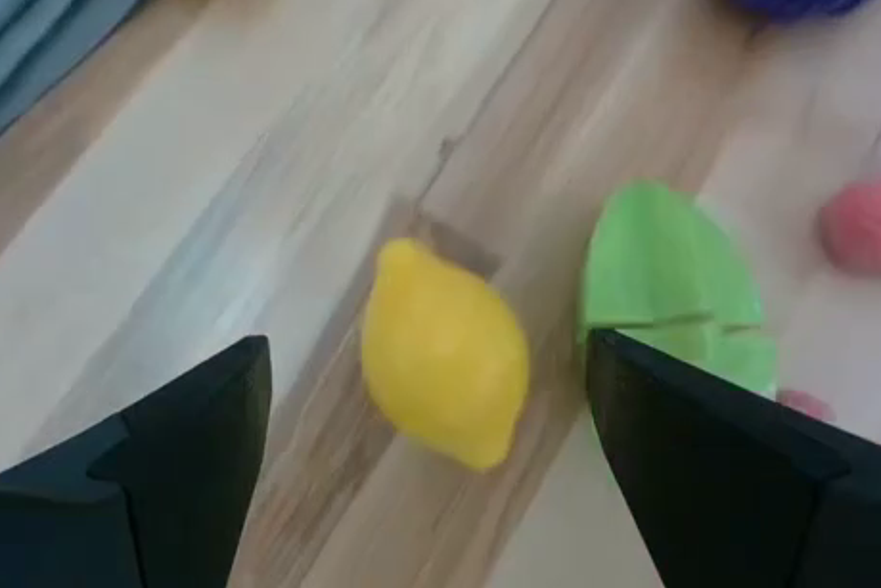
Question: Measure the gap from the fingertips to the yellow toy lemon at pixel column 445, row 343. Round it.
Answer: roughly 0.04 m

